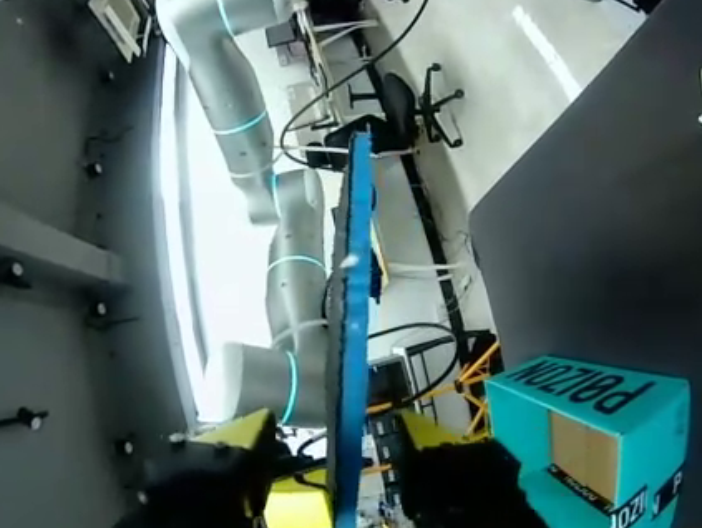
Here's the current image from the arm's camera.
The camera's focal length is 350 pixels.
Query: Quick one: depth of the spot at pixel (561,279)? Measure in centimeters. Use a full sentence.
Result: Along the camera's viewing axis, the spot at pixel (561,279) is 56.9 centimeters out.
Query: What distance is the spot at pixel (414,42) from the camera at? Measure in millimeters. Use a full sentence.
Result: The spot at pixel (414,42) lies at roughly 2477 millimeters from the camera.
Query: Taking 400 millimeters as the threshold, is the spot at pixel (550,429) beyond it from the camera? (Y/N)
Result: Y
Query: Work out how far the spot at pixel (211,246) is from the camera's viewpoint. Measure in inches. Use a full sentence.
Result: Along the camera's viewing axis, the spot at pixel (211,246) is 127.2 inches out.
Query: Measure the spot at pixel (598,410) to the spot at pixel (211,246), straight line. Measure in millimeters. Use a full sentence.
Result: The distance separating the spot at pixel (598,410) and the spot at pixel (211,246) is roughly 3367 millimeters.
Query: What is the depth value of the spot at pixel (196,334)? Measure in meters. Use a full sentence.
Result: The depth of the spot at pixel (196,334) is 3.053 meters.
